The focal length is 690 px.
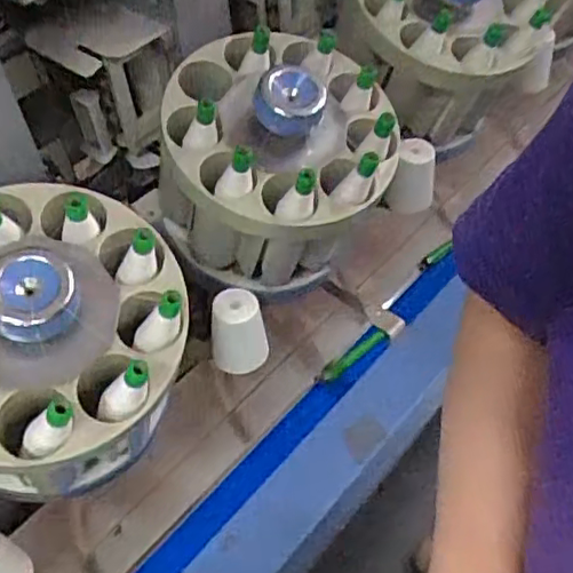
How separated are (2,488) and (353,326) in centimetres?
77.3

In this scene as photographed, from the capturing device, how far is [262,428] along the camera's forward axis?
3.951 feet

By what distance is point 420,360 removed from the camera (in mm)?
1116

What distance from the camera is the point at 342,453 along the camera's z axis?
3.396 feet

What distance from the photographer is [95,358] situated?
0.580m

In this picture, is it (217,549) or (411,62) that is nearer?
(411,62)

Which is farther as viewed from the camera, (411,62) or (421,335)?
(421,335)

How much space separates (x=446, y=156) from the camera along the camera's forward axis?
0.985 meters

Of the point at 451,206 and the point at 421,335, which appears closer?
the point at 421,335

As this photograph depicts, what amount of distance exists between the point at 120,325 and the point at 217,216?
14.2 cm

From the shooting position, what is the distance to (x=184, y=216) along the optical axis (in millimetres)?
786

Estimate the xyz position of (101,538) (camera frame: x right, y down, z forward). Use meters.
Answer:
(-0.280, 0.379, 1.059)

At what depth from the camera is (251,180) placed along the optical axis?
669 mm

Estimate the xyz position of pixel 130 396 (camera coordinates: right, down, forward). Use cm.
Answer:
(-12.7, 8.9, 56.6)

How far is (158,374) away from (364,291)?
92.3 cm

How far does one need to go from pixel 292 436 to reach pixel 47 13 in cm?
70.9

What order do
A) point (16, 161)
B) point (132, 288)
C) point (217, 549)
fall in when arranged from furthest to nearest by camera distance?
1. point (217, 549)
2. point (16, 161)
3. point (132, 288)

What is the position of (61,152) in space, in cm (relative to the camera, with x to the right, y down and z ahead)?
(-29.6, -17.6, 90.2)

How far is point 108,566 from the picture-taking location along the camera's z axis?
1.052 m

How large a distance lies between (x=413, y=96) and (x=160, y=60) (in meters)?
0.306

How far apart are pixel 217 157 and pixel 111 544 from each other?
67.5 centimetres

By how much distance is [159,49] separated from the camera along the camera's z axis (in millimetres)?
803

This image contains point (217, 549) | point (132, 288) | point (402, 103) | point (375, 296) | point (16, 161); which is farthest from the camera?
point (375, 296)
